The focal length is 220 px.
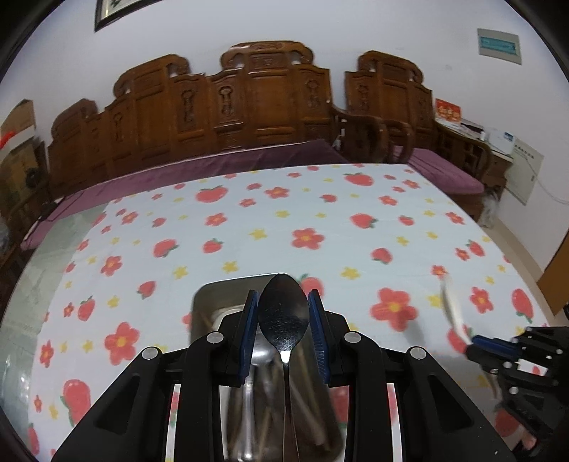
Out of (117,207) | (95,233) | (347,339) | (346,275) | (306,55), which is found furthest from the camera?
(306,55)

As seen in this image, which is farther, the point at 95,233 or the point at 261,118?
the point at 261,118

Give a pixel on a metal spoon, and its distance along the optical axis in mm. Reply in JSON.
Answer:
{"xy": [282, 316], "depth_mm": 112}

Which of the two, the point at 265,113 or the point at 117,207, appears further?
the point at 265,113

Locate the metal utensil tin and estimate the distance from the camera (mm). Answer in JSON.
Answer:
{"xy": [227, 284], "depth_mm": 242}

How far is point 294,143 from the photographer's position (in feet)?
3.701

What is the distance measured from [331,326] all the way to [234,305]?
0.648ft

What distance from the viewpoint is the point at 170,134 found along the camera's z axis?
39.97 inches

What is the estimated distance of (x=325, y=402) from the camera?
17.7 centimetres

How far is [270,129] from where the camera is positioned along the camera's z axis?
1.093m

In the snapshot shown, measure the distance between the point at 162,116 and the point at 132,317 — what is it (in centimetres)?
118.7

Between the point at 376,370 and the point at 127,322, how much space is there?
1.089 ft

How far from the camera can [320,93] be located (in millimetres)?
1030

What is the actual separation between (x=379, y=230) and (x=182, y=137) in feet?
3.758

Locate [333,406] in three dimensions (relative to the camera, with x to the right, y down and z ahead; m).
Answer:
(0.051, 0.170, 0.176)

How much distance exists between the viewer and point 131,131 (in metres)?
0.952

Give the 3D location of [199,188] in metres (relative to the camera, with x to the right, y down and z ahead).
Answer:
(-0.224, -0.143, 0.540)

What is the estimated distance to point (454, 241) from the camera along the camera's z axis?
0.353m

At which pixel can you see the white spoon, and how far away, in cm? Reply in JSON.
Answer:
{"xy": [451, 309], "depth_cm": 24.3}

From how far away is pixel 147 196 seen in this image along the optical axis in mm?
534
